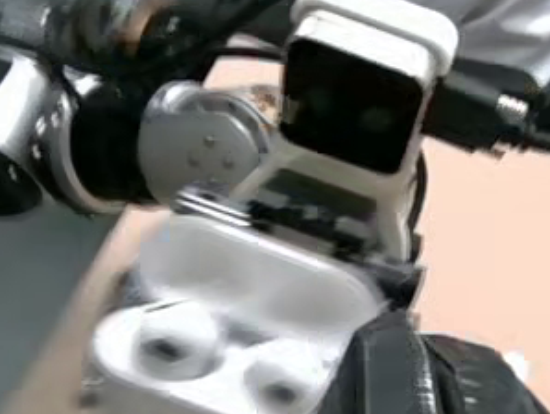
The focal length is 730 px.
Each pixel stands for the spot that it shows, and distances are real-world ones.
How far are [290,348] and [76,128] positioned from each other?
0.762ft

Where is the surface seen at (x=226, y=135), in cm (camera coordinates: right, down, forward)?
(-2.0, -2.9, 31.4)

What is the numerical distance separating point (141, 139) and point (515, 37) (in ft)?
2.984

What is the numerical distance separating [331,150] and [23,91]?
0.200 m

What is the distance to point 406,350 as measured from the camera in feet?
0.250

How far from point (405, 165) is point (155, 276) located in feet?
0.281

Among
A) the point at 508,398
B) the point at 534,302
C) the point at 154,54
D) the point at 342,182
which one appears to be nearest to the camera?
the point at 508,398

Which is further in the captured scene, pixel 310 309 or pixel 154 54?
pixel 154 54

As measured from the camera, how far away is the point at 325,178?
22.8 centimetres

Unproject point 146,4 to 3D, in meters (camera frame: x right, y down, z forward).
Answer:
(-0.052, -0.082, 0.321)

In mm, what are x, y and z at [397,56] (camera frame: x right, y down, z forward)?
(32, -39, 195)

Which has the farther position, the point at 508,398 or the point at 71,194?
the point at 71,194

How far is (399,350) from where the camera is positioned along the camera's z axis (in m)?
0.076

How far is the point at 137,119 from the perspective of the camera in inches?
13.16

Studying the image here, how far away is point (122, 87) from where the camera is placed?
13.22 inches

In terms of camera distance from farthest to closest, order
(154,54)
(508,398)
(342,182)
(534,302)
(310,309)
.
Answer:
(534,302)
(154,54)
(342,182)
(310,309)
(508,398)

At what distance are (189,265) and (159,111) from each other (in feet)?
0.524

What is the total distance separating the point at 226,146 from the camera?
316 millimetres

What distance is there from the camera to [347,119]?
211mm

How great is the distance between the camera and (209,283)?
0.172 meters

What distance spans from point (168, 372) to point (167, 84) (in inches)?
8.03

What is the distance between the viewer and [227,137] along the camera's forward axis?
31.4 centimetres

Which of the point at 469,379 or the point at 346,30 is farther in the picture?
the point at 346,30
